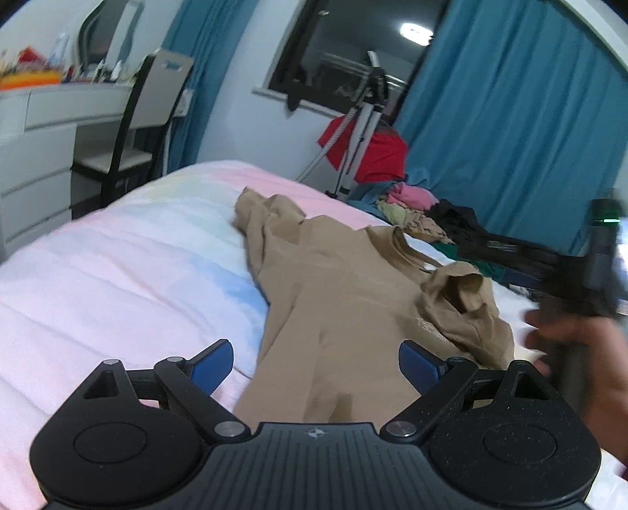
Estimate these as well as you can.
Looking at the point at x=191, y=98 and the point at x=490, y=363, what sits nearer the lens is the point at x=490, y=363.
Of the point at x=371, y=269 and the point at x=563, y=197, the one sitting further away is the point at x=563, y=197.
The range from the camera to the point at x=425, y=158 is 140.9 cm.
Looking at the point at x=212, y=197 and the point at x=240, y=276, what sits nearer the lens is the point at x=240, y=276.
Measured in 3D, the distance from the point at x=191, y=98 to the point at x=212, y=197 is 140.8 cm.
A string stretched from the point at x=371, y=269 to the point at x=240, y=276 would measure 19.2 cm.
